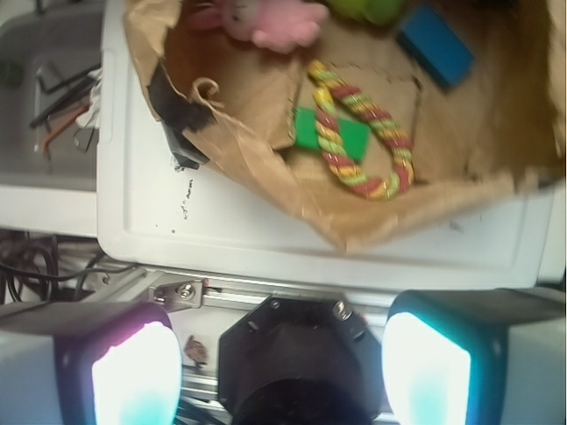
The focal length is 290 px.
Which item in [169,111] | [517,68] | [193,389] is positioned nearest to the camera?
[169,111]

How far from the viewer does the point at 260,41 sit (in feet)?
0.734

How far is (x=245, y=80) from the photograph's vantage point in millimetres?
261

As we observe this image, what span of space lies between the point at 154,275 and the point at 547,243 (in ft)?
1.268

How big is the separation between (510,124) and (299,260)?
20.8 cm

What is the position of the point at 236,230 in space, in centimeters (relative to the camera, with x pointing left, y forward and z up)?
(3.2, 28.1, -1.4)

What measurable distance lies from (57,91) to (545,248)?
610 mm

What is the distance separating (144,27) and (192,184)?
0.525 ft

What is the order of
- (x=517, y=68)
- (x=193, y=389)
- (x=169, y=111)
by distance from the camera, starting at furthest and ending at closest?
(x=193, y=389) > (x=517, y=68) > (x=169, y=111)

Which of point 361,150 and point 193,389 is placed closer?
point 361,150

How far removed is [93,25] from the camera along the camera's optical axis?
0.315 metres

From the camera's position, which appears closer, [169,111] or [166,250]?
[169,111]

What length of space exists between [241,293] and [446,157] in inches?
8.95

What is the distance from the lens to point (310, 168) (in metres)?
0.265

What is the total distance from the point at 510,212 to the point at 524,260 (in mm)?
51

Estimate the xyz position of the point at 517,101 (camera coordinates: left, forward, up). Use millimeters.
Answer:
(-189, 203, 87)

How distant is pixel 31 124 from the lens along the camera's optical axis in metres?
0.381

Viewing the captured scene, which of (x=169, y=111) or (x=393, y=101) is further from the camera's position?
(x=393, y=101)

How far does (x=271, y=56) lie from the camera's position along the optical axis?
0.258 meters

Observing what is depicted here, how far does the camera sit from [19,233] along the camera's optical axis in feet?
1.066

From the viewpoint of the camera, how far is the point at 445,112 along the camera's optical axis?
24.9cm

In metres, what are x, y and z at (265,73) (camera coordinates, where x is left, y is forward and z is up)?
(0.004, 0.259, 0.127)

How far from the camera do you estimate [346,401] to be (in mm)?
194
